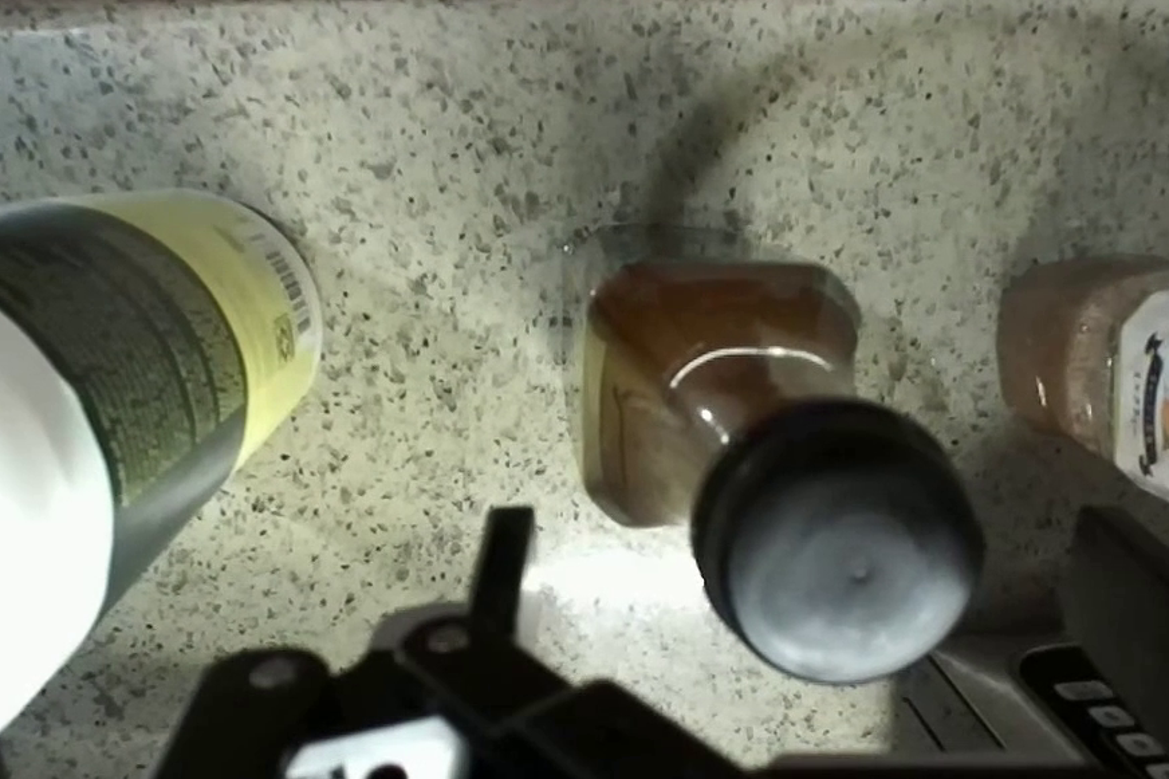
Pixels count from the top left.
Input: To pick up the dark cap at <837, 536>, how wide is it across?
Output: approx. 4.0 centimeters
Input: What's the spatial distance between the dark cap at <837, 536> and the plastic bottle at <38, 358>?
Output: approx. 12.0 centimeters
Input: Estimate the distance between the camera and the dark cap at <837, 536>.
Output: approx. 14.0 centimeters
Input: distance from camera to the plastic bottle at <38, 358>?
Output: approx. 14.6 centimeters
